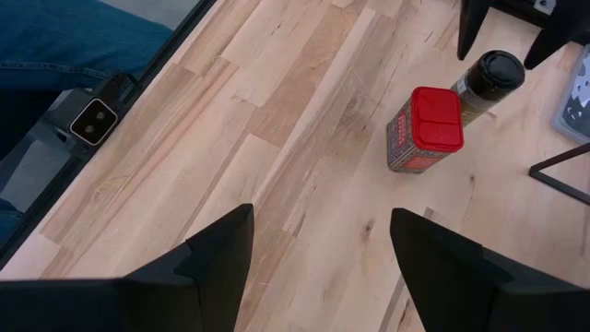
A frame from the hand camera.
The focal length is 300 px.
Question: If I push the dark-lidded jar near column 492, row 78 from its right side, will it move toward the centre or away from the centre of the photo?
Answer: toward the centre

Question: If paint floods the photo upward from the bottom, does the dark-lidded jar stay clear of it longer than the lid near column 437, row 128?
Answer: yes

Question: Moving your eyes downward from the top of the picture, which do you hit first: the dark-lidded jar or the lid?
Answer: the dark-lidded jar

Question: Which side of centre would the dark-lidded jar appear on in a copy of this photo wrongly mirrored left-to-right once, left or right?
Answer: left

